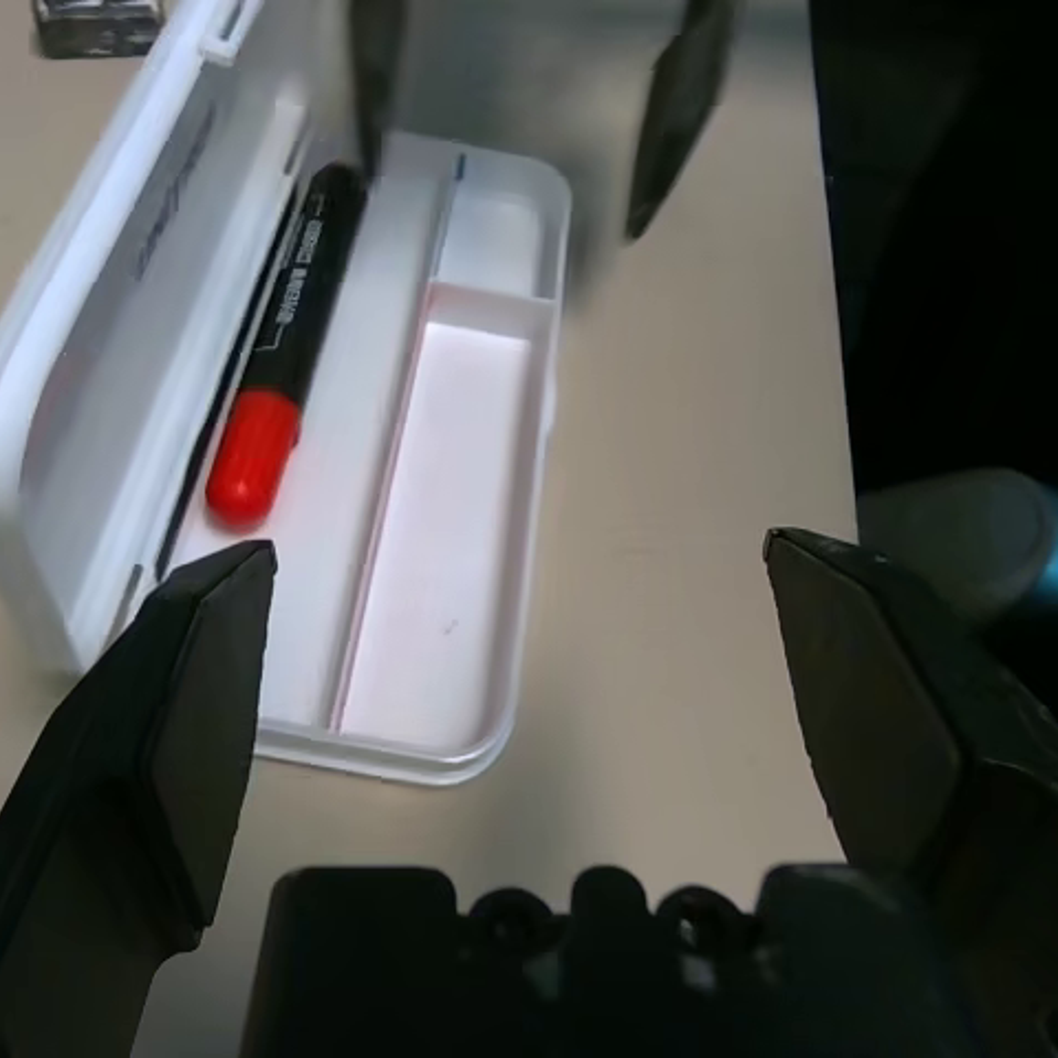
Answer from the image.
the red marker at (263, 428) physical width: 1.6 centimeters
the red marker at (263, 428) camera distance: 21.2 centimeters
